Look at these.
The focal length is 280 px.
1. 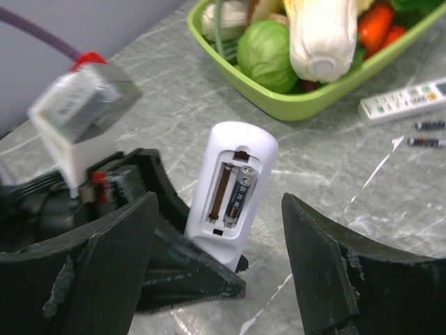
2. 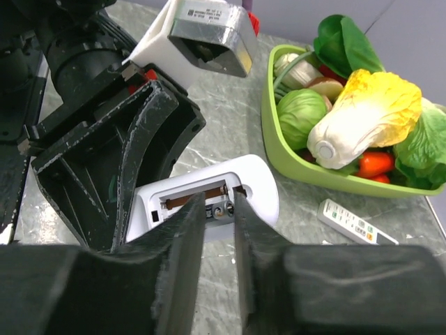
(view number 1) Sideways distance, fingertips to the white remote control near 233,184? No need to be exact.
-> 1 centimeter right.
